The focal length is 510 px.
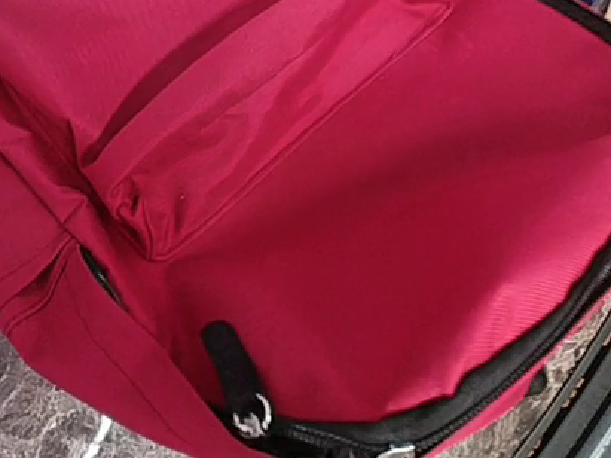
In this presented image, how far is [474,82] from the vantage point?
0.24m

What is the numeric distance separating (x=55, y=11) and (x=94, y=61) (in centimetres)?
3.9

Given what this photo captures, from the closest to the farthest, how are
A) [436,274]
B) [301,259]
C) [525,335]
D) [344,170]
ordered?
1. [525,335]
2. [436,274]
3. [301,259]
4. [344,170]

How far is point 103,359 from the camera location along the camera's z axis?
0.619ft

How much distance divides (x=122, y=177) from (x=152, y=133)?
0.91 inches

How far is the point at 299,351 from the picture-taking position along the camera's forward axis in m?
0.17

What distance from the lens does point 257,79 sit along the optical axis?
0.22 metres

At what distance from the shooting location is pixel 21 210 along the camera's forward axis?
8.24 inches

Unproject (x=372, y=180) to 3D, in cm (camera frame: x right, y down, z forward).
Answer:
(2.9, -2.1, 22.3)

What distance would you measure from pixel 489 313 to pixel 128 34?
0.21 metres

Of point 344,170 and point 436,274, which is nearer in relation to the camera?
point 436,274

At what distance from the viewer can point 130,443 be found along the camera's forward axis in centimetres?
25.5

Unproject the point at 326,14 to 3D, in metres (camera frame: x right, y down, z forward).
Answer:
(0.010, -0.103, 0.230)

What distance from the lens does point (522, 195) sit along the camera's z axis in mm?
186

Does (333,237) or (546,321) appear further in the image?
(333,237)

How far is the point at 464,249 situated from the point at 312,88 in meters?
0.11

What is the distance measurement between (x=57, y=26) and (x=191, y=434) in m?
0.20

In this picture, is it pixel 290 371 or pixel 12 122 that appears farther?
pixel 12 122

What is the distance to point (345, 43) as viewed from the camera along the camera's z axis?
0.24m

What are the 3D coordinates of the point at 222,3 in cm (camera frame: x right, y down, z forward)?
(-4.3, -11.4, 24.1)

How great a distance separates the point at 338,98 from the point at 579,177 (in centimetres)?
12.1

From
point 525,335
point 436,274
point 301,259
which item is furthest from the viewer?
point 301,259

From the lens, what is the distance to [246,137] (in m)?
0.23
